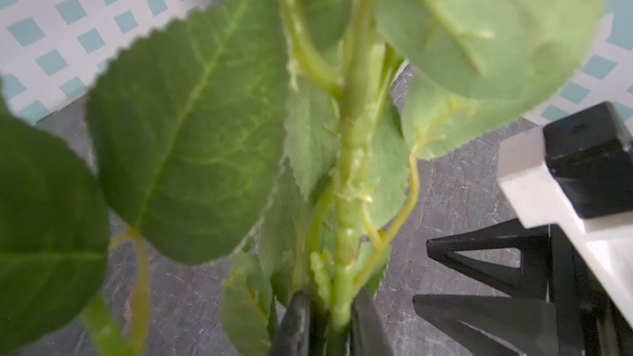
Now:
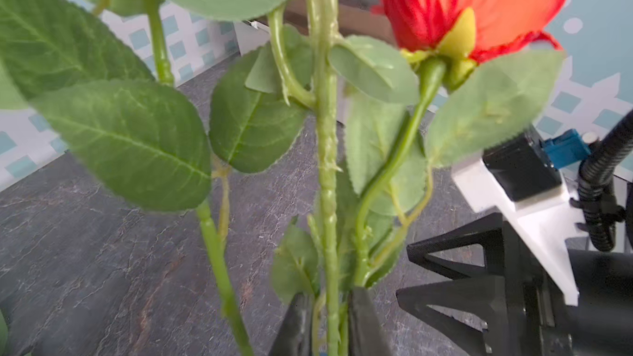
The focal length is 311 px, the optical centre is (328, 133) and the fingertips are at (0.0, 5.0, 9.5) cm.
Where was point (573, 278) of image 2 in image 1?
out of view
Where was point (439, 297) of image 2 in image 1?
[467, 315]
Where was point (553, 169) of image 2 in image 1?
out of view
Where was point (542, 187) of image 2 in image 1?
[630, 206]
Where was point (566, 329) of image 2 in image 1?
out of view
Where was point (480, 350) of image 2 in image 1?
out of view
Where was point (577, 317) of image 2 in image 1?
out of view
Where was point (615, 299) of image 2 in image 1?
out of view
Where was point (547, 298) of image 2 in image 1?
[611, 333]
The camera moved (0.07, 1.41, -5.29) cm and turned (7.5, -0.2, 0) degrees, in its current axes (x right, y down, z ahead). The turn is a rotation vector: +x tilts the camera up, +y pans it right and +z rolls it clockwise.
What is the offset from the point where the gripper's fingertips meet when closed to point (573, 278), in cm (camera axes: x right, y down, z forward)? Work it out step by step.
Same point in image 1: out of view, so can't triangulate
Depth by eye ≈ 17.5 cm
Right of the camera ≈ 13.8 cm
Down from the camera ≈ 7.7 cm
From the fingertips = (right, down, depth) − fingertips = (13.8, 7.7, 17.5) − (0.0, 5.0, 9.5) = (13.8, 2.7, 8.0) cm
If I closed now, would that point be between the fingertips? no
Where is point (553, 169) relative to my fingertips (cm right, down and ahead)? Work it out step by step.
Same point in image 1: out of view, so can't triangulate
Depth by eye ≈ 15.8 cm
Right of the camera = (x − centre x) × depth ÷ focal length = (553 − 328) × 15.8 ÷ 311 = 11.4 cm
Down from the camera = (y − centre y) × depth ÷ focal length = (169 − 133) × 15.8 ÷ 311 = 1.8 cm
From the fingertips = (right, down, depth) − fingertips = (11.4, 1.8, 15.8) − (0.0, 5.0, 9.5) = (11.4, -3.2, 6.3) cm
If I closed now, would that point be between the fingertips? no
